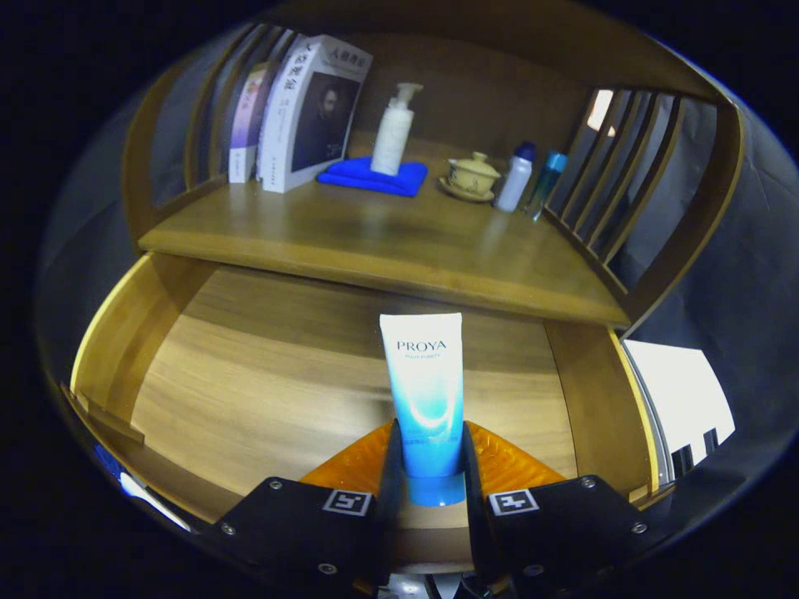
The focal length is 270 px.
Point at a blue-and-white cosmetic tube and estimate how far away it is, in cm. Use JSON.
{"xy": [421, 338], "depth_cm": 11.5}
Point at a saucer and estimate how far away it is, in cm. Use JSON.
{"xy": [451, 190], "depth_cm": 35.5}
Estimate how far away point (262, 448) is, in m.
0.168
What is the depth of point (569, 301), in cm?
22.8
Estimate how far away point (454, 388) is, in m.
0.120
